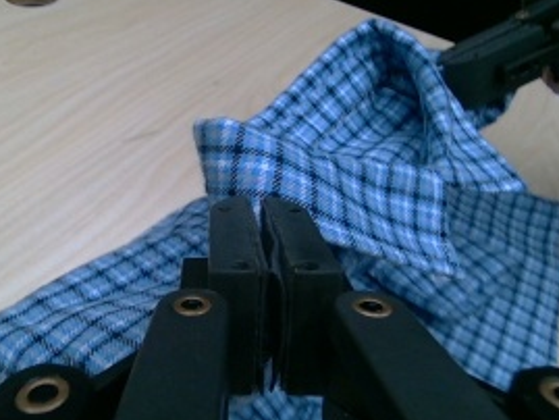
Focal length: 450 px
| range to the checked cloth near (402, 184) | 17cm |
| point (63, 285) z-depth | 19cm |
| deeper of point (36, 98) and point (420, 227) | Point (36, 98) |
| farthest of point (289, 283) and point (1, 163) | Point (1, 163) |
| 3D distance between point (30, 73) and the checked cloth near (402, 184) | 29cm |
| point (30, 73)-point (125, 211) closer to camera | Point (125, 211) |
